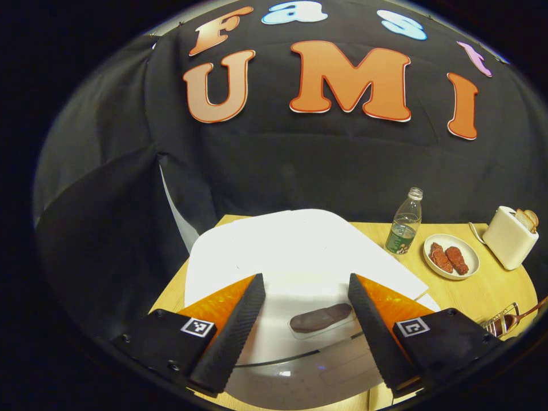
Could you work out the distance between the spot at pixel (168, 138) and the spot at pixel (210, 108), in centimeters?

roughly 29 centimeters

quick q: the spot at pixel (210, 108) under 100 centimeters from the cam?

yes

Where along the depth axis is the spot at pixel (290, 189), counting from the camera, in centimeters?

About 63 centimeters from the camera.

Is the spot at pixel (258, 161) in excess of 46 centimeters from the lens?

yes

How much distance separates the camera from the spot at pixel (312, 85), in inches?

16 inches, roughly.

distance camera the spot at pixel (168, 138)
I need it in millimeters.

The camera is 684 millimeters from the spot at pixel (168, 138).

